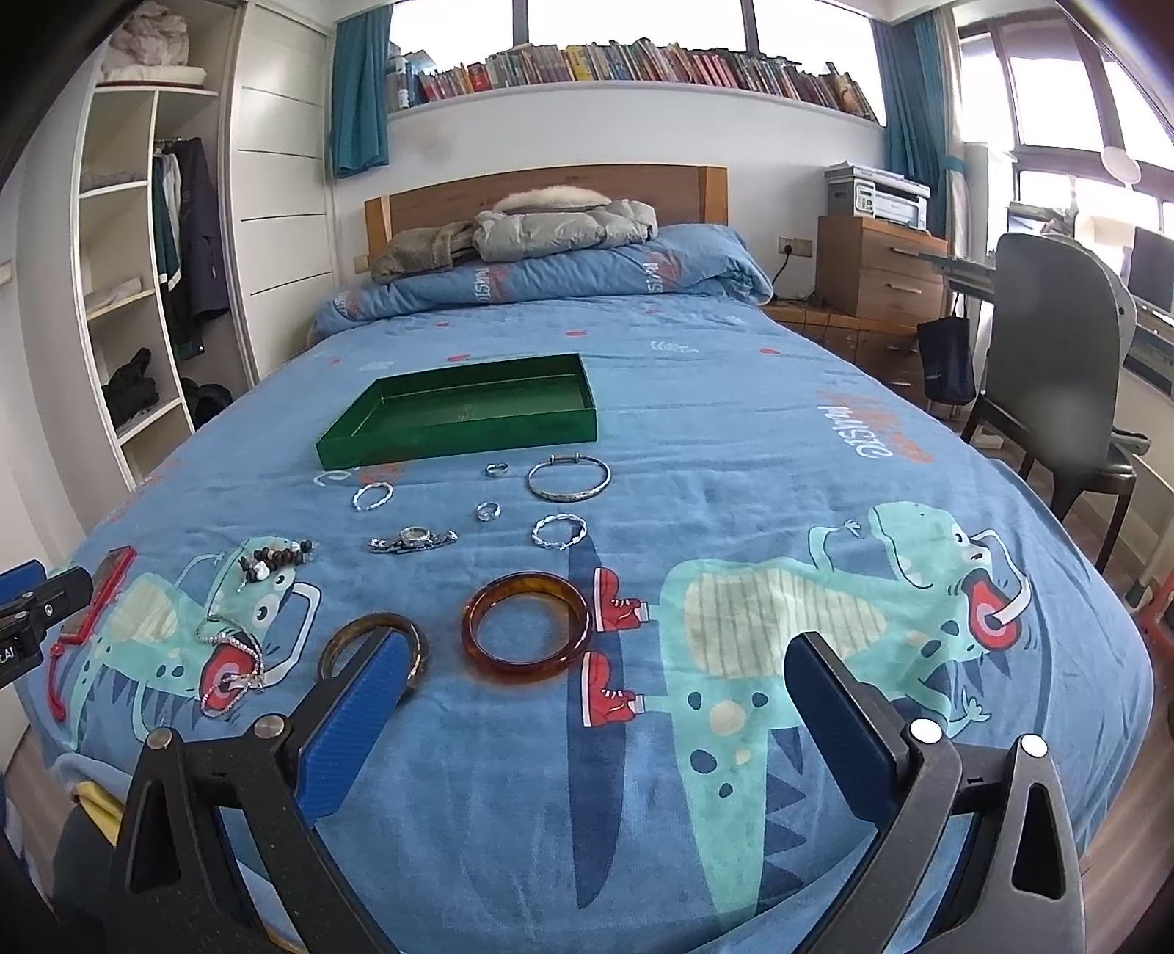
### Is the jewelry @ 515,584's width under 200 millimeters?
yes

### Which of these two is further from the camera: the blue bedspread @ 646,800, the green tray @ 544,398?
the green tray

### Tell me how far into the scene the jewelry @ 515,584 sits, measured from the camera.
27.6 centimeters

